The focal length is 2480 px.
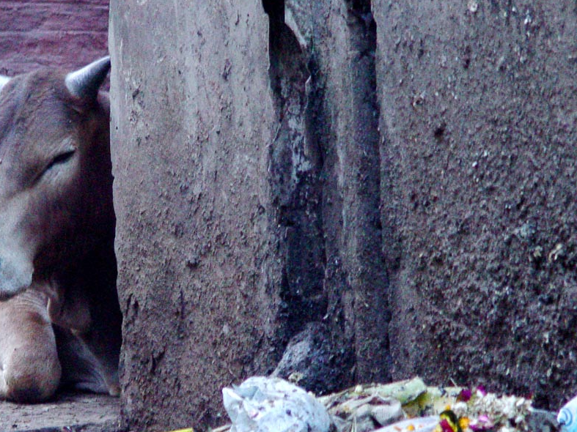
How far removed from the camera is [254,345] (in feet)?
23.9

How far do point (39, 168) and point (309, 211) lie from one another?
3033 mm

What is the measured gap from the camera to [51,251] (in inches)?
398

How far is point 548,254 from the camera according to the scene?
5577 mm

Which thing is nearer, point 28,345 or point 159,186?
point 159,186

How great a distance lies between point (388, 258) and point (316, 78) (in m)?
0.65

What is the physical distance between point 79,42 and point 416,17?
1032cm

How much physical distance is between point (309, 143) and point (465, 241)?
110cm

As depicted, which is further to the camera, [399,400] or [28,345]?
[28,345]

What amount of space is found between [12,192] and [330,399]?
11.5ft

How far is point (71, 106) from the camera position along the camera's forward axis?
1018 centimetres

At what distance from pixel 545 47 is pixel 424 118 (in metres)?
0.87

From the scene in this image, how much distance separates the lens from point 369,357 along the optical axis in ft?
22.6

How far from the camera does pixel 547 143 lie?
5539 mm

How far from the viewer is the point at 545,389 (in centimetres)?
568

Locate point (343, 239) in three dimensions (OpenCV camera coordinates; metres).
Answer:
(0.15, 0.07, 6.95)

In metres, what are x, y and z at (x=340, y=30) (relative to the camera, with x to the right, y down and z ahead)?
(0.14, -0.51, 6.85)

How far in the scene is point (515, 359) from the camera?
5833mm

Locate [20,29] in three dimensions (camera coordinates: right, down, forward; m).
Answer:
(-1.75, -1.22, 16.26)

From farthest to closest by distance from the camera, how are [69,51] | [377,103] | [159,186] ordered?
[69,51], [159,186], [377,103]

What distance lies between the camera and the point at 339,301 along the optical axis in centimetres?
703

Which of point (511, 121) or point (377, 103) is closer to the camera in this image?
point (511, 121)

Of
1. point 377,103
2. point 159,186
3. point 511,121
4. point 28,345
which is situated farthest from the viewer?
point 28,345
